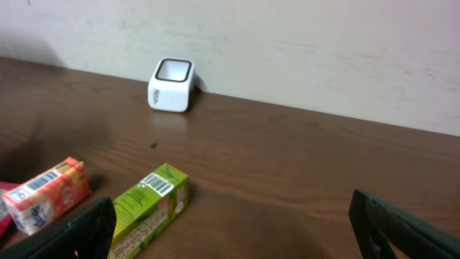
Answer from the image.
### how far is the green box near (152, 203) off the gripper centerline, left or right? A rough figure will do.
Left: 0.07 m

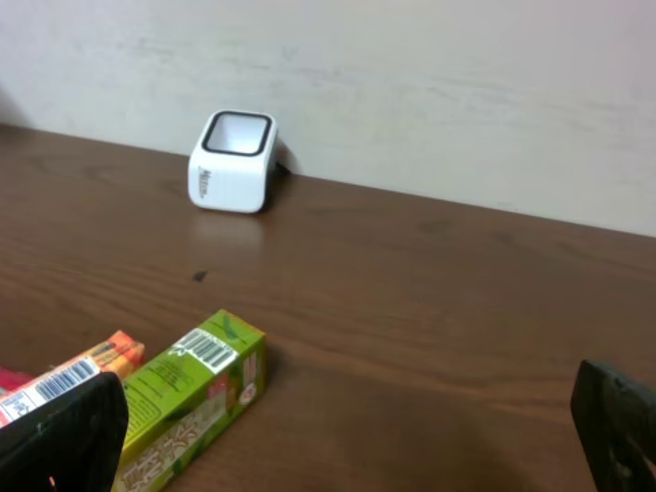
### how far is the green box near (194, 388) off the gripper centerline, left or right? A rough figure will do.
Left: 0.07 m

